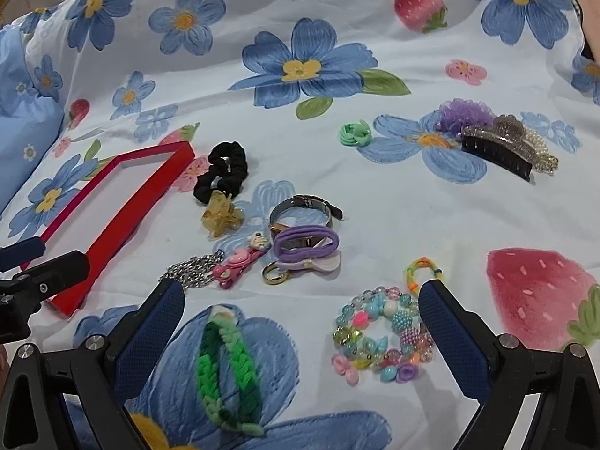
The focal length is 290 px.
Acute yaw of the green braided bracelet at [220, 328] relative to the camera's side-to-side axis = 79 degrees
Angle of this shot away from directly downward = 46 degrees
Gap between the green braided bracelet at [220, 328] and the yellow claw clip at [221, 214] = 9.7 centimetres
